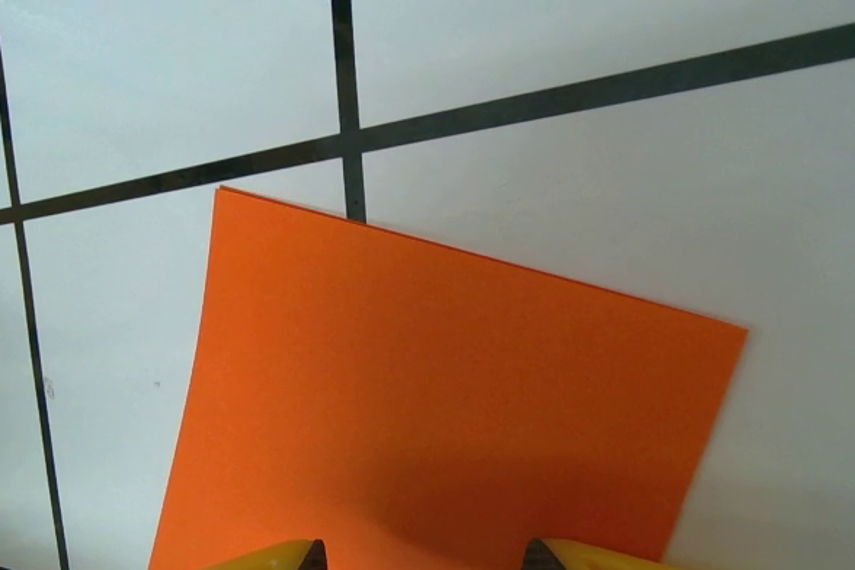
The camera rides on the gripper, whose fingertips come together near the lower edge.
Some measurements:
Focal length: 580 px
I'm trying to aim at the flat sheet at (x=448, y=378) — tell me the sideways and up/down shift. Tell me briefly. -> Go 0.003 m to the right and 0.027 m up.
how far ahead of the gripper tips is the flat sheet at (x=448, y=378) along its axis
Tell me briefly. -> 0.015 m in the pointing direction.
